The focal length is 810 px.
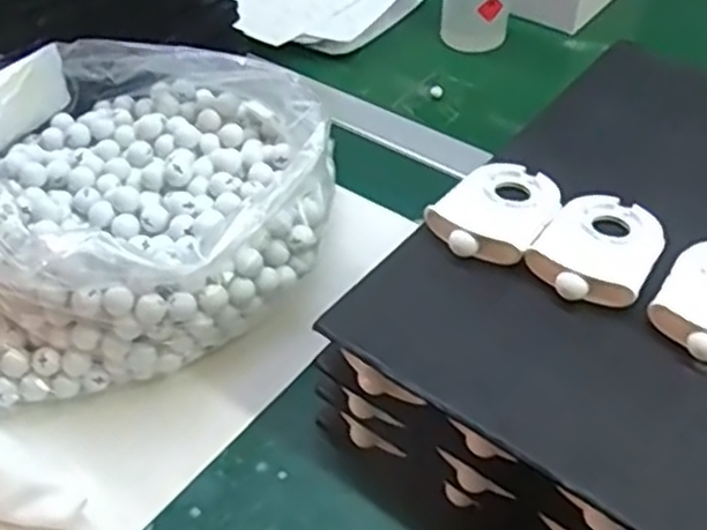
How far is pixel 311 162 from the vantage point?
0.46 meters

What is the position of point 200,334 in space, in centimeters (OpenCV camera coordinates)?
(-8.7, 3.9, 45.8)

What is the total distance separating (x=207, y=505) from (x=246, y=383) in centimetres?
8.0

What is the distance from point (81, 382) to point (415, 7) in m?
0.52

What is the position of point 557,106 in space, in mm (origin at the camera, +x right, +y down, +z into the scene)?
(137, -106, 542)

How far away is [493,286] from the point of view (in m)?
0.43

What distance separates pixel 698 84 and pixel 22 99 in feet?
1.53

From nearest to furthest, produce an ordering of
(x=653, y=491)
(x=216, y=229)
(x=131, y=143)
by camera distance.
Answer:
(x=653, y=491)
(x=216, y=229)
(x=131, y=143)

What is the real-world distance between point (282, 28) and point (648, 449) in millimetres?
528

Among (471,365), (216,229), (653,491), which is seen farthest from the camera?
(216,229)

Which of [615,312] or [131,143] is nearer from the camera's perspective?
[615,312]

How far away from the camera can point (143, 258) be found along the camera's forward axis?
1.391 feet

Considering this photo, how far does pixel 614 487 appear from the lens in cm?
34.6

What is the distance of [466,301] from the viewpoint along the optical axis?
0.42 m

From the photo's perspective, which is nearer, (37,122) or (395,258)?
(395,258)

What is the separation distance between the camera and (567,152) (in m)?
0.50

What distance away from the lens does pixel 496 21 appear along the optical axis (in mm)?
740

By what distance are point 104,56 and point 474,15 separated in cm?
35.5

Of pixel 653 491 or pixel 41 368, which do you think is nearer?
pixel 653 491

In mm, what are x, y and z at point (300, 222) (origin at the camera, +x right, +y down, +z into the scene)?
(-31, -26, 479)

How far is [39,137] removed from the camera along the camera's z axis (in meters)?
0.53

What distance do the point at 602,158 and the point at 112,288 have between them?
0.985 feet

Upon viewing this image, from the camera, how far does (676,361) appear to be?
395 millimetres
